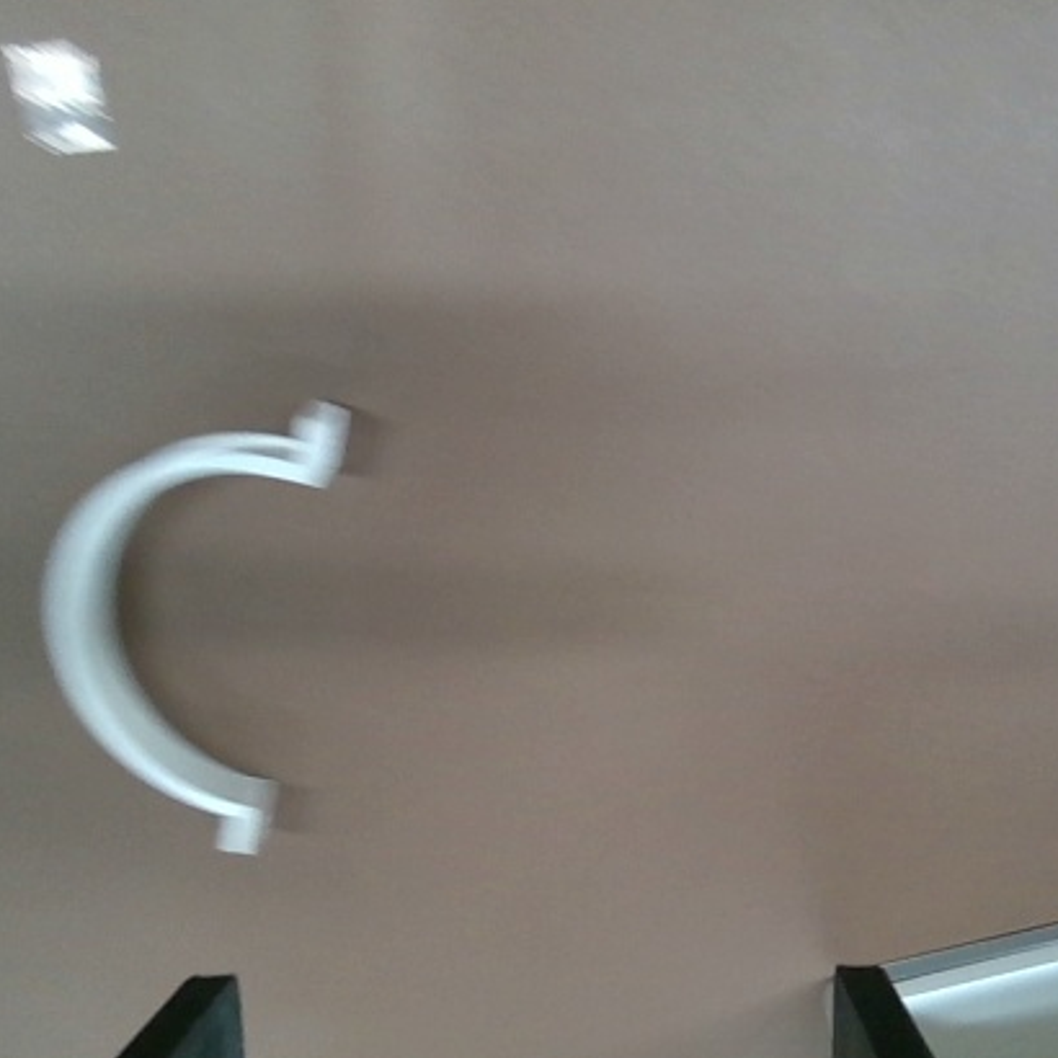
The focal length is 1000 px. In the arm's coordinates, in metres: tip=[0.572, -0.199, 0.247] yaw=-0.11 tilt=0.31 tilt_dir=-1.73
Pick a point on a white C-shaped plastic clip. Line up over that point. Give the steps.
White C-shaped plastic clip: at (81, 607)
Spot straight below the gripper: (589, 523)
Offset right in the picture ≈ -0.204 m
Offset up in the picture ≈ -0.028 m
Picture right, in the arm's axes = (cos(yaw), sin(yaw)) = (cos(-0.11), sin(-0.11)) = (0.994, -0.110)
Picture up, in the arm's axes = (-sin(yaw), cos(yaw)) = (0.110, 0.994)
Move = offset right · picture right + offset up · picture up = -0.204 · (0.994, -0.110) + (-0.028) · (0.110, 0.994) = (-0.206, -0.005) m
Target = tip + move = (0.572, -0.199) + (-0.206, -0.005) = (0.366, -0.204) m
Distance to move = √((-0.206)² + (-0.005)²) = 0.206 m
Lined up before the move (within 0.02 m)? 0.206 ≥ 0.02, so no
